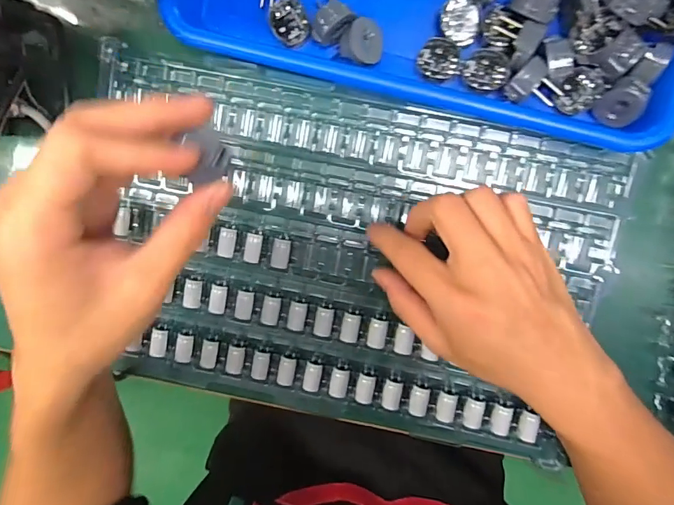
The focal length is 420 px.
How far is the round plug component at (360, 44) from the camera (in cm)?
27.0
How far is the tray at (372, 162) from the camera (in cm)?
29.7
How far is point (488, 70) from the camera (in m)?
0.263
